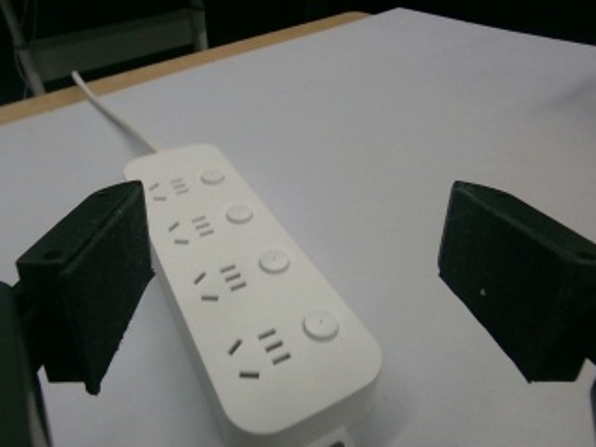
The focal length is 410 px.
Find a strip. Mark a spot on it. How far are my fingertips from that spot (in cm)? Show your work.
Where the fingertips would meet: pixel (284, 206), depth ≈ 10.8 cm
Strip: pixel (254, 280), depth ≈ 19.6 cm
Ahead = object depth - fingertip depth = 19.6 - 10.8 = 8.8 cm
Right of the fingertips ≈ -1.1 cm
Down from the fingertips ≈ 3.2 cm
Total distance = √(ahead² + right² + down²) = √(8.8² + (-1.1)² + 3.2²) = 9.4 cm
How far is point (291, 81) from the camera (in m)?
0.47
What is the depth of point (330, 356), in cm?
16.5
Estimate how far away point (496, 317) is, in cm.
8.8
